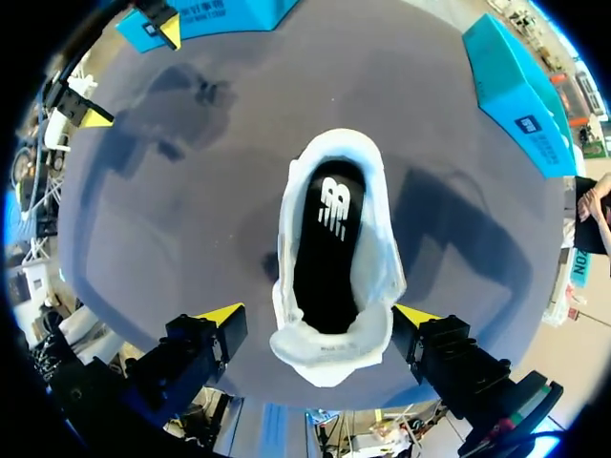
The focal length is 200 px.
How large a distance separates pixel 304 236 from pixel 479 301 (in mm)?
354

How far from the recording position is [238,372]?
0.249m

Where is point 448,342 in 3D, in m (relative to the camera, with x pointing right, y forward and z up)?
(0.052, 0.060, -0.044)

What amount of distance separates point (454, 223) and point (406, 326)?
0.803 ft

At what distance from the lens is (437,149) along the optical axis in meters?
0.241

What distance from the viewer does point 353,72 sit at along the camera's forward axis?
22.0 centimetres

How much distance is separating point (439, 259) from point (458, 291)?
0.267 feet

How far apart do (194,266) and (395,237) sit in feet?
0.886

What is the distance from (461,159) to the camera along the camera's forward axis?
0.246m

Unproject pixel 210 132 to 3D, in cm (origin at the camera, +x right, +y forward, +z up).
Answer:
(-14.5, 21.4, 13.7)

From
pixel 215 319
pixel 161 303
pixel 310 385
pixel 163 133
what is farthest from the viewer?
pixel 310 385

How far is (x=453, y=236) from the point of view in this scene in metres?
0.257

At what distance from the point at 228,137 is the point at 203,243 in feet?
0.460

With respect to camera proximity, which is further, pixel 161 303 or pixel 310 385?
pixel 310 385

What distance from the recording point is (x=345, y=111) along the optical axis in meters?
0.226

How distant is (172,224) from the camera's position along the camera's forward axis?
8.72 inches

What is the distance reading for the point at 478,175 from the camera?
0.251 meters

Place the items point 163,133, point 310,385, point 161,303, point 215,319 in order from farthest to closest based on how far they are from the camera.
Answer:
point 310,385 > point 161,303 > point 163,133 > point 215,319

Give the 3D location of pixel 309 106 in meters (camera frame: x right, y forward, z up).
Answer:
(-0.012, 0.222, 0.166)

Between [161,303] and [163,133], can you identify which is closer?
[163,133]

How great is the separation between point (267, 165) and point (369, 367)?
334 millimetres

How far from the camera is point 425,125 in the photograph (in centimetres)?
23.6

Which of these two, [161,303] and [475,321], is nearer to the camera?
[161,303]
